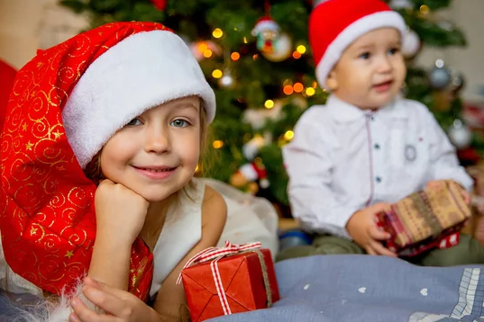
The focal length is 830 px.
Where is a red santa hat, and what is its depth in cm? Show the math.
Pixel: (74, 136)
Edge pixels: (22, 276), (133, 22)
Apparent size = sqrt((133 - 22)**2 + (276 - 22)**2) = 277 px
Physical size ~ 34.5 cm
Depth = focal length * physical size / apparent size = 830 * 34.5 / 277 = 103.4 cm
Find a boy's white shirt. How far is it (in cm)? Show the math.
Pixel: (364, 160)
Edge pixels: (290, 180), (447, 138)
Apparent size = sqrt((447 - 290)**2 + (180 - 138)**2) = 163 px
Physical size ~ 26.9 cm
Depth = focal length * physical size / apparent size = 830 * 26.9 / 163 = 137.0 cm
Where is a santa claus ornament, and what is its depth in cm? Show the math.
Pixel: (271, 40)
Edge pixels: (258, 20), (284, 59)
Apparent size = sqrt((284 - 258)**2 + (59 - 20)**2) = 47 px
Physical size ~ 9.3 cm
Depth = focal length * physical size / apparent size = 830 * 9.3 / 47 = 164.2 cm
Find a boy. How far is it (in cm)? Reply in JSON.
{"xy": [365, 136], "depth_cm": 137.5}
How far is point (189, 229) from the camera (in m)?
1.129
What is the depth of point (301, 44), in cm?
170.5
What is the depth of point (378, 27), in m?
1.349
